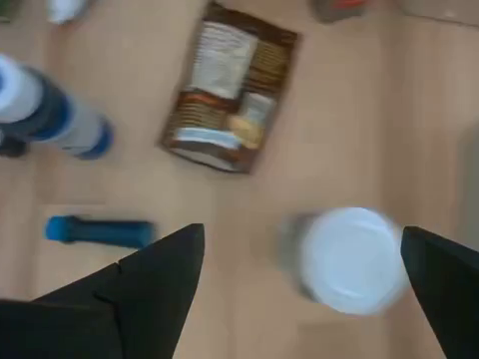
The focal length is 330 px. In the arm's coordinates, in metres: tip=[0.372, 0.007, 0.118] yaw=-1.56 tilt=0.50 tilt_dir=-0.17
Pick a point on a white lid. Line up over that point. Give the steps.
White lid: at (354, 260)
Spot straight below the gripper: (275, 228)
Offset right in the picture ~ 0.024 m
Offset up in the picture ~ -0.011 m
Picture right, in the arm's axes = (cos(yaw), sin(yaw)) = (cos(-1.56), sin(-1.56)) = (0.011, -1.000)
Picture up, in the arm's axes = (-sin(yaw), cos(yaw)) = (1.000, 0.011)
Move = offset right * picture right + offset up * picture up = 0.024 * (0.011, -1.000) + (-0.011) * (1.000, 0.011) = (-0.011, -0.024) m
New position = tip + move = (0.372, 0.007) + (-0.011, -0.024) = (0.361, -0.017) m
Length of the move = sqrt((-0.011)**2 + (-0.024)**2) = 0.026 m
Lined up to begin with (within 0.02 m)? 0.026 >= 0.02, so no
